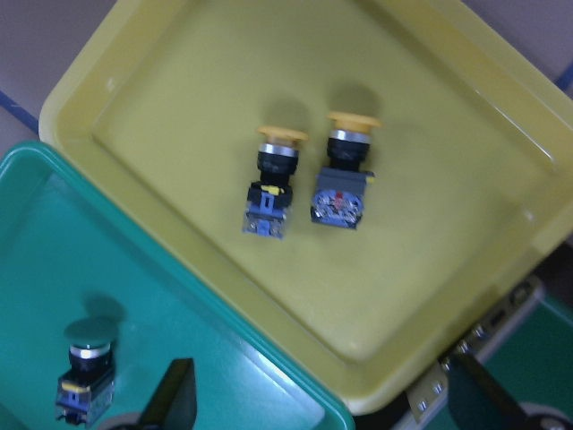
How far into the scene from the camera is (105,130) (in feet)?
1.059

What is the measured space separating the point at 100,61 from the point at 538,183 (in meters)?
0.316

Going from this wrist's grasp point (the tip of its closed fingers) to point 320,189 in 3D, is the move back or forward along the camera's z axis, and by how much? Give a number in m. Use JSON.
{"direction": "forward", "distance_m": 0.119}

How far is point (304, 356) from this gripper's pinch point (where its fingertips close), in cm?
15.5

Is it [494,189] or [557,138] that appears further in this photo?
[494,189]

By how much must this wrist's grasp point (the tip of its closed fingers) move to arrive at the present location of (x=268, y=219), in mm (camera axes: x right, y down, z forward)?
(-25, -54, 123)

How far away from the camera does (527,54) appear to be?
284 millimetres

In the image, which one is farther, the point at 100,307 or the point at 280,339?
the point at 100,307

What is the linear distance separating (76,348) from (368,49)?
12.01 inches

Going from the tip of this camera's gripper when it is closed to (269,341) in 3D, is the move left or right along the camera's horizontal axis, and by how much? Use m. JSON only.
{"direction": "left", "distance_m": 0.025}

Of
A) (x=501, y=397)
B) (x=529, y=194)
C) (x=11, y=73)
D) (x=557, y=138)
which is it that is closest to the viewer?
(x=501, y=397)

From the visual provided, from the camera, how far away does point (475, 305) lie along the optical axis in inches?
10.93

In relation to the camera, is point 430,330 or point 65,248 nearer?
point 430,330

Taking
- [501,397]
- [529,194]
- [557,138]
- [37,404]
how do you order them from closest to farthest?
[501,397], [557,138], [529,194], [37,404]

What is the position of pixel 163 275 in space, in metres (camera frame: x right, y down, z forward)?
(-0.098, 0.048, 0.328)

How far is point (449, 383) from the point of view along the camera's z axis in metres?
0.145

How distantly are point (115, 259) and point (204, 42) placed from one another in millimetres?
181

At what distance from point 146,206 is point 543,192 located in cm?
28.6

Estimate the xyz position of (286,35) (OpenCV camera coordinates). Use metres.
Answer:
(-0.002, -0.129, 0.298)

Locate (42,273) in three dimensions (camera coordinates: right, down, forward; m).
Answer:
(-0.202, 0.048, 0.342)

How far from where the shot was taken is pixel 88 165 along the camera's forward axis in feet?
1.014

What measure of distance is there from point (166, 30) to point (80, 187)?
0.432ft

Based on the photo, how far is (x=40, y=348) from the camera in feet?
1.157

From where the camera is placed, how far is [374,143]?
11.87 inches

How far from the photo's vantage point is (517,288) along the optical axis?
0.258 meters

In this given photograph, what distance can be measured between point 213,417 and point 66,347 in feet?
0.450

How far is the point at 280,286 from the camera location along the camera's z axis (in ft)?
1.061
